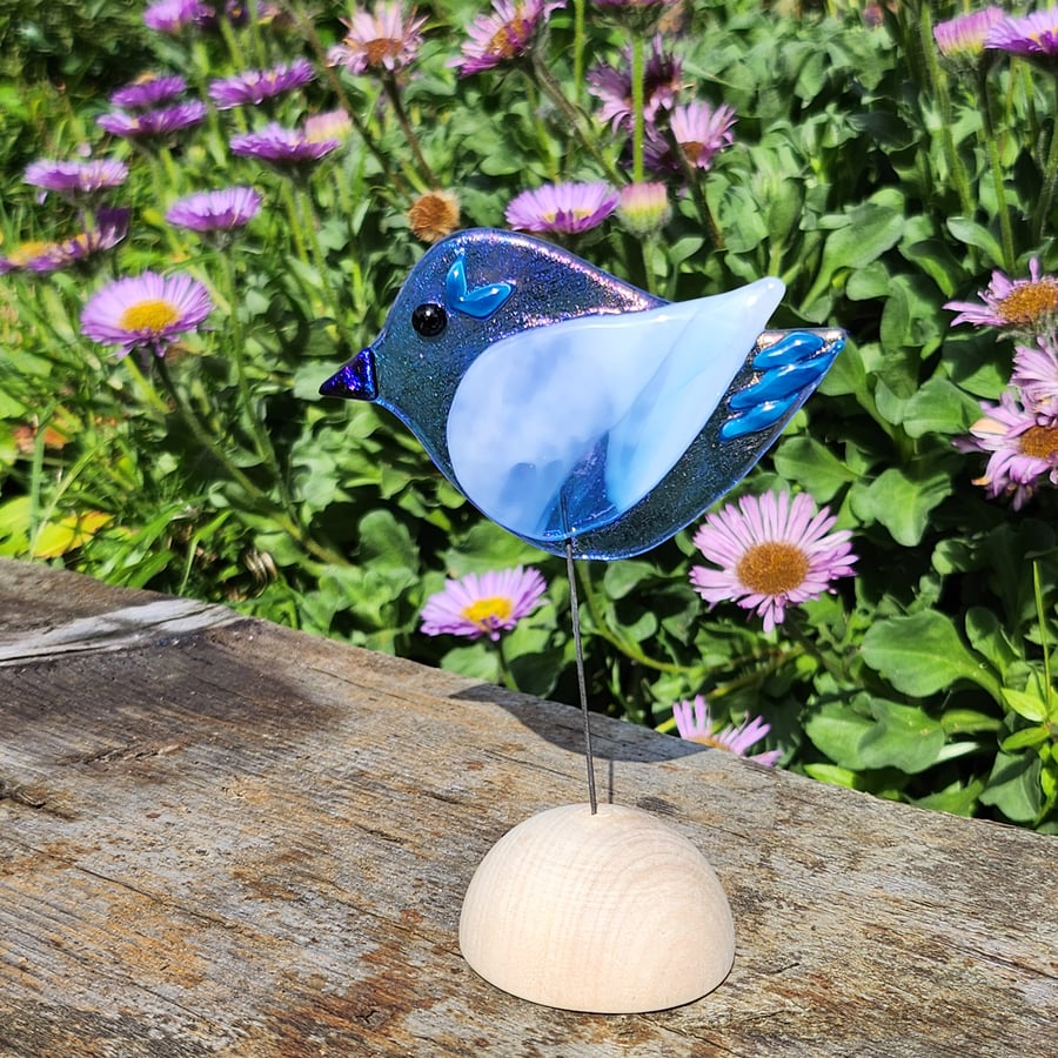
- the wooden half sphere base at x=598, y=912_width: 5.6 centimetres
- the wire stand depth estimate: 51.7 centimetres
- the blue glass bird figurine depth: 50.0 centimetres
